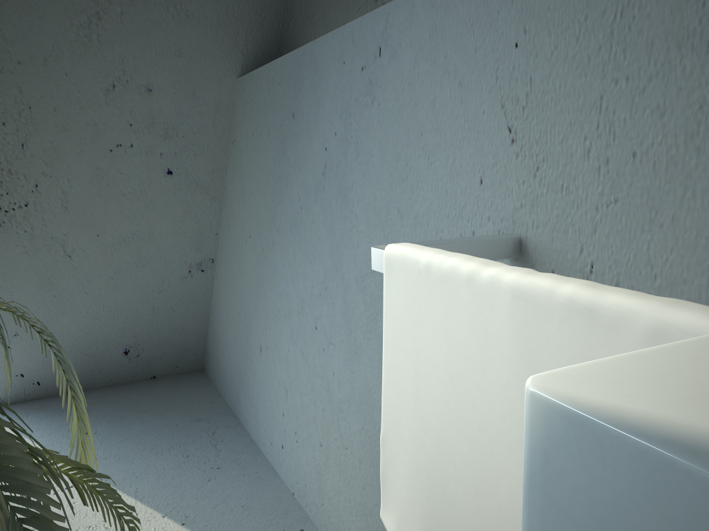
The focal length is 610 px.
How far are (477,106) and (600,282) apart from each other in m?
0.31

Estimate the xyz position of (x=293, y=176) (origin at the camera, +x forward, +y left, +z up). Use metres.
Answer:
(1.53, 0.15, 0.22)

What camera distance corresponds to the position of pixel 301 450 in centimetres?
170

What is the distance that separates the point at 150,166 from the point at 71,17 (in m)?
0.53

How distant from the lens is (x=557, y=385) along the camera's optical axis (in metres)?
0.20

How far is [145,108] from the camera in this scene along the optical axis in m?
1.86

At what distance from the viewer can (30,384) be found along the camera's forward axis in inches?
100

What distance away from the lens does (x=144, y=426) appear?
2.31 meters

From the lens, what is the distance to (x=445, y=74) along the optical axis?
2.97 feet

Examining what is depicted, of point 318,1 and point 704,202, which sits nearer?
point 704,202

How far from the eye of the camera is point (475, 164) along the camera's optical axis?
2.83ft

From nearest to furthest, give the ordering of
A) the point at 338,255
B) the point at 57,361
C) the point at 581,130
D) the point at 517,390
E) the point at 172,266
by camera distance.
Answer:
the point at 517,390, the point at 581,130, the point at 338,255, the point at 57,361, the point at 172,266

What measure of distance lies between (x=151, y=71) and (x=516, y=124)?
4.40 ft

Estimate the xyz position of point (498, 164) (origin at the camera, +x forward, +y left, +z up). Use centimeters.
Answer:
(82, -19, 13)

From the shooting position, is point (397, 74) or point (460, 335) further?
point (397, 74)

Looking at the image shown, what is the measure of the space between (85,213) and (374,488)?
1371mm

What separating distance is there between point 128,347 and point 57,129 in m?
1.10

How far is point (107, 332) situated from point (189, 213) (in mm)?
678

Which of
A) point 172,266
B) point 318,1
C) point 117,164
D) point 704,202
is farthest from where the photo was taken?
point 172,266

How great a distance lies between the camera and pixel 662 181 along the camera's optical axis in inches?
23.5

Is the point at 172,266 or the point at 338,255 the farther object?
the point at 172,266

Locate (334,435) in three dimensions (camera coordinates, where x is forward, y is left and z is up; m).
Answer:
(1.46, 0.05, -0.40)

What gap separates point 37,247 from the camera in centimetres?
208
